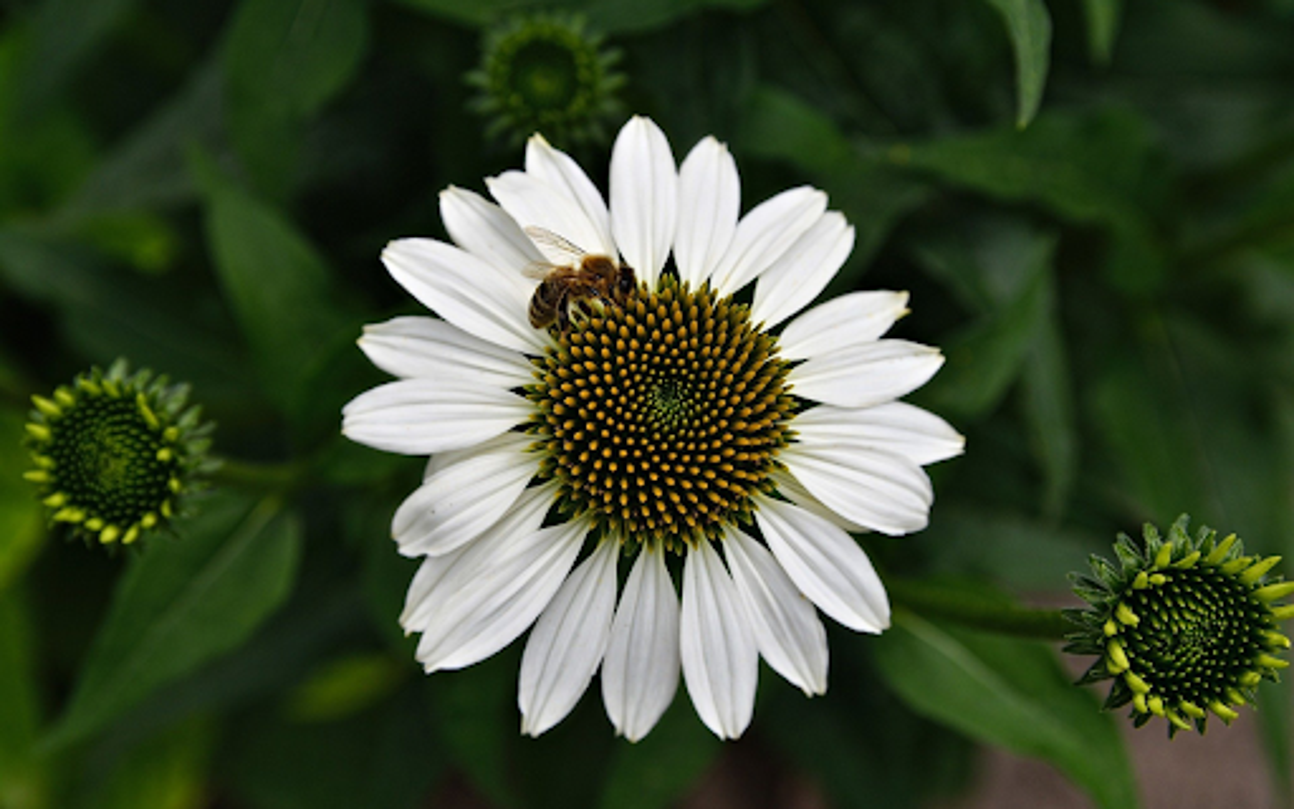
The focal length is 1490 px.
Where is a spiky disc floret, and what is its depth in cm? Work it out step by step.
Position in the image: (663, 415)
Edges: (580, 511), (749, 309)
Size in pixels = √((749 − 580)² + (511 − 309)²) = 263 px
True size ≈ 3.3 cm
Distance from the camera = focal length × true size / size in pixels = 1490 × 3.3 / 263 = 18.7 cm
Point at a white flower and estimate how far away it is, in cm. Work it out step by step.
Position in the image: (648, 438)
Edges: (542, 140), (739, 731)
Size in pixels = √((739 − 542)² + (731 − 140)²) = 623 px
True size ≈ 7.6 cm
Distance from the camera = focal length × true size / size in pixels = 1490 × 7.6 / 623 = 18.2 cm
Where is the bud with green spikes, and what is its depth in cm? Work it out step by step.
Position in the image: (117, 453)
Edges: (31, 481), (208, 423)
Size in pixels = √((208 − 31)² + (481 − 423)²) = 186 px
True size ≈ 2.3 cm
Distance from the camera = focal length × true size / size in pixels = 1490 × 2.3 / 186 = 18.4 cm
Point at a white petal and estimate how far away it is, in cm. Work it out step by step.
Position in the image: (716, 645)
Edges: (701, 542), (731, 736)
Size in pixels = √((731 − 701)² + (736 − 542)²) = 196 px
True size ≈ 2.3 cm
Distance from the camera = focal length × true size / size in pixels = 1490 × 2.3 / 196 = 17.5 cm
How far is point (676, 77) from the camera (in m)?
0.230
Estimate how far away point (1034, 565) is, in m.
0.266
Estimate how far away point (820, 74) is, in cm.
26.1
